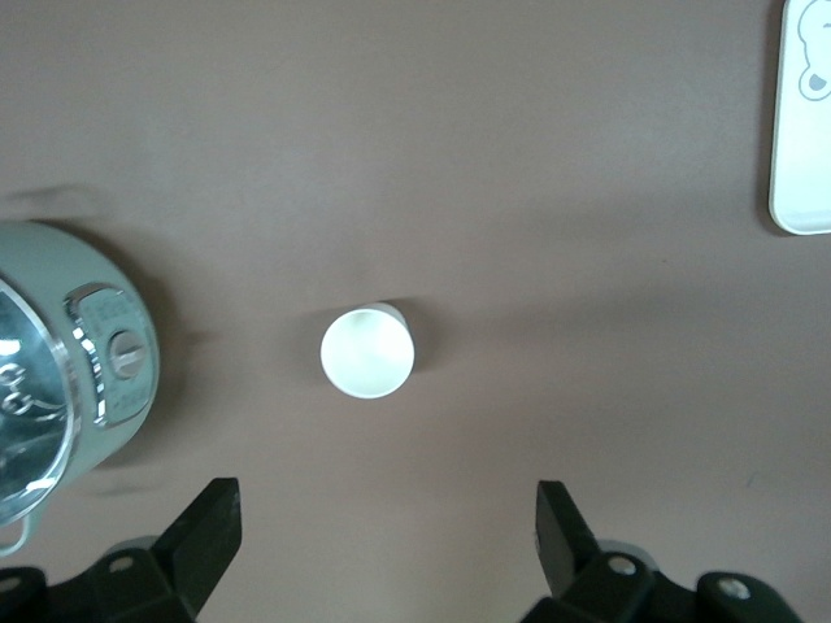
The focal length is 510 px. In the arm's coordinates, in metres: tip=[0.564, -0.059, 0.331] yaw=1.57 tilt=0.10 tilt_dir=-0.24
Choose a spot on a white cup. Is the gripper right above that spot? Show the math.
White cup: at (353, 353)
Going straight down, the gripper lands at: (417, 315)
Gap right in the image ≈ -0.054 m
Gap up in the image ≈ -0.020 m
Image right, in the arm's axes = (cos(yaw), sin(yaw)) = (cos(1.57), sin(1.57)) = (0.001, 1.000)
Image up, in the arm's axes = (-sin(yaw), cos(yaw)) = (-1.000, 0.001)
Move = gap right × image right + gap up × image up = -0.054 × (0.001, 1.000) + (-0.020) × (-1.000, 0.001) = (0.020, -0.054) m
Goal = tip + move = (0.564, -0.059) + (0.020, -0.054) = (0.584, -0.113) m
Distance to move = √(0.020² + (-0.054)²) = 0.058 m
Lined up (within 0.02 m)? 0.058 ≥ 0.02, so no
